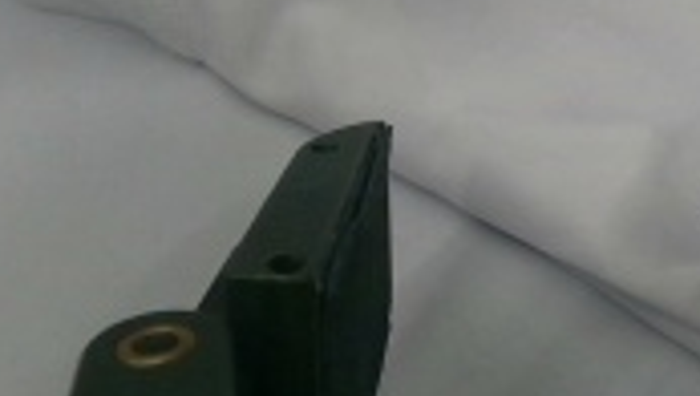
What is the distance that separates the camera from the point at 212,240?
131 mm

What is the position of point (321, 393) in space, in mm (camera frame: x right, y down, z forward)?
(-2, 16, 73)

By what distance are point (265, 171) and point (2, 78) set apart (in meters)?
0.050

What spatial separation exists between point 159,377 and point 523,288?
2.49 inches

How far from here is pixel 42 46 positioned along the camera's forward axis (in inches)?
6.02

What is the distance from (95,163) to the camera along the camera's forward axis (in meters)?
0.141

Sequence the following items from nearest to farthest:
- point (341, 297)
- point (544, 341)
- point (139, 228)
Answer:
1. point (341, 297)
2. point (544, 341)
3. point (139, 228)

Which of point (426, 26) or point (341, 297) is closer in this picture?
point (341, 297)

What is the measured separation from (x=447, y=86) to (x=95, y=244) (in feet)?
0.183

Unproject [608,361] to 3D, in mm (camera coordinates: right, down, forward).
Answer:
(33, 21, 111)

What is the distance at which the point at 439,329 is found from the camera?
0.386 ft

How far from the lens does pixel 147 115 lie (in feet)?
0.468

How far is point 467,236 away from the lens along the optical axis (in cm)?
12.3

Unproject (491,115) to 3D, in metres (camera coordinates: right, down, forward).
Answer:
(0.019, -0.011, 0.117)

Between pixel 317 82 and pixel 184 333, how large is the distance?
61 millimetres

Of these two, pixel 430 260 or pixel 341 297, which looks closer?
pixel 341 297

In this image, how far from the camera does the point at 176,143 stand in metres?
0.139

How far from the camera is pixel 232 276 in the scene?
72 millimetres

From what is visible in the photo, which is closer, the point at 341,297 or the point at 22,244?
the point at 341,297

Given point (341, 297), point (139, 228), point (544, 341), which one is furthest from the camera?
point (139, 228)

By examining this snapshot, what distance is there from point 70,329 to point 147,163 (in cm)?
2.6

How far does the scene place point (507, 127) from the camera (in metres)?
0.114
